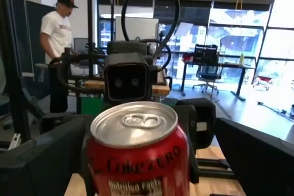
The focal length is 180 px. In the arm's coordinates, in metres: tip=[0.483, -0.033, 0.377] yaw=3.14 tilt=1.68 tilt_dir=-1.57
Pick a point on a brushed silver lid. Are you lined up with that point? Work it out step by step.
Brushed silver lid: pixel (133, 122)
Going straight down, the gripper lands at: (154, 126)
Gap right in the image ≈ -0.013 m
Gap up in the image ≈ 0.003 m
Image right, in the arm's axes = (cos(yaw), sin(yaw)) = (cos(3.14), sin(3.14)) = (-1.000, 0.002)
Image up, in the arm's axes = (-sin(yaw), cos(yaw)) = (-0.002, -1.000)
Move = gap right × image right + gap up × image up = -0.013 × (-1.000, 0.002) + 0.003 × (-0.002, -1.000) = (0.013, -0.003) m
New position = tip + move = (0.483, -0.033) + (0.013, -0.003) = (0.496, -0.036) m
Length of the move = √(0.013² + (-0.003)²) = 0.013 m
Lined up (within 0.02 m)? 0.013 < 0.02, so yes
